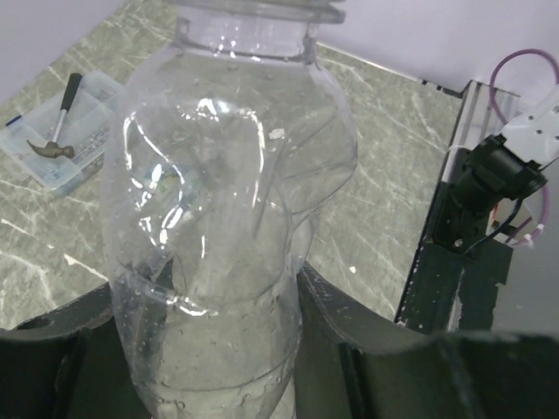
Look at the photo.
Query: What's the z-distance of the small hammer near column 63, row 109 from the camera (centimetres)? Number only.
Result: 54.0
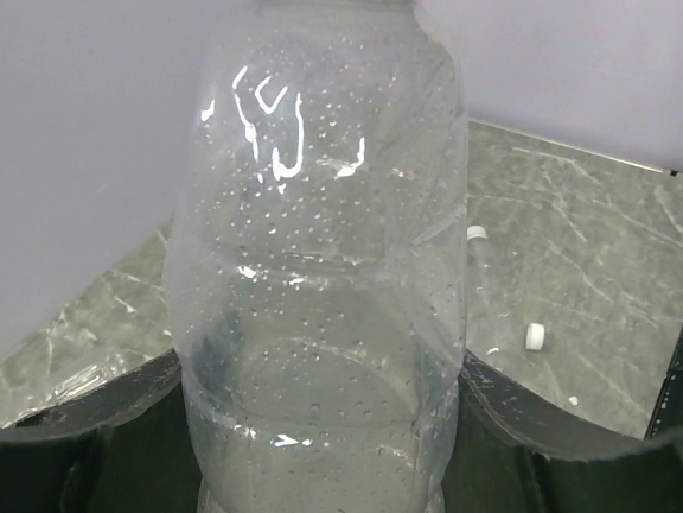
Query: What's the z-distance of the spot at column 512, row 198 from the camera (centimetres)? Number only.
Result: 76.1
